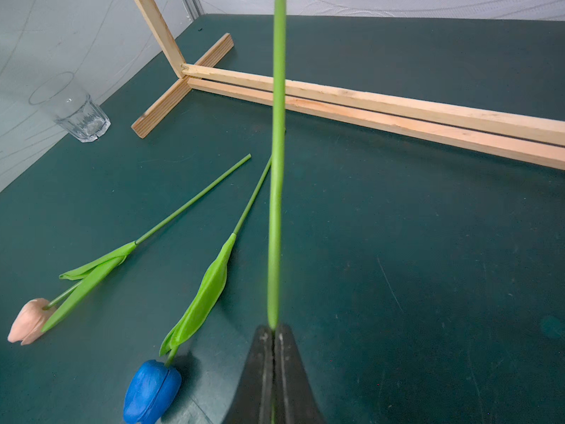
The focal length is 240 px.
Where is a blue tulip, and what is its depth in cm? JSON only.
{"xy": [155, 383], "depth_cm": 18.1}
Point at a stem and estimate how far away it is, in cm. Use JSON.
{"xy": [155, 228], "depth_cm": 30.3}
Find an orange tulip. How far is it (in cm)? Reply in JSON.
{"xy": [26, 329], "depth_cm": 25.2}
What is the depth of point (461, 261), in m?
0.20
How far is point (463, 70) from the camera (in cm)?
32.1
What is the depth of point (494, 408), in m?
0.16
